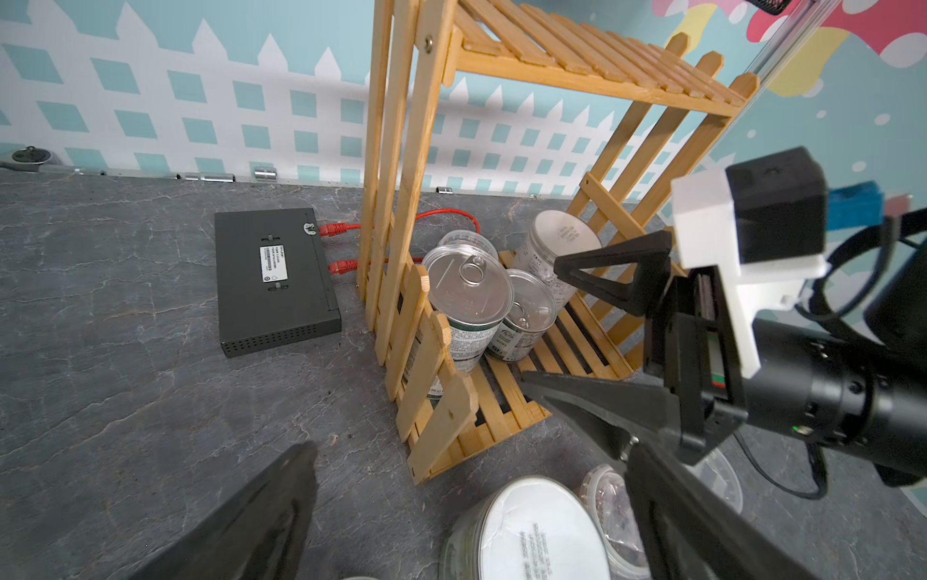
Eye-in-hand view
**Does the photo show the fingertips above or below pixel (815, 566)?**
Above

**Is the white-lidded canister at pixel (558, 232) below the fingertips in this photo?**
No

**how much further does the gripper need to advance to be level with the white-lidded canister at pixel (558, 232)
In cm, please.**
28.5

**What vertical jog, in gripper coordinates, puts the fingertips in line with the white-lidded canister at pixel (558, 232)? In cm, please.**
down: 3.1

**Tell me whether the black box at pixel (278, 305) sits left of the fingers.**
Yes

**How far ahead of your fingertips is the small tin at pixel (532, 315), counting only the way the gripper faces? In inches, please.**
8.5

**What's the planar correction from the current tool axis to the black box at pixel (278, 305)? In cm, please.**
left: 18.2, down: 7.1

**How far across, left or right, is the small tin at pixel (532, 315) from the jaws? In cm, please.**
right: 6.6

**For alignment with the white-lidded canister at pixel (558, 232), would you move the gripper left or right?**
right

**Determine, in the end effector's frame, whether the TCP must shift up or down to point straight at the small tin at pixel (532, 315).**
down

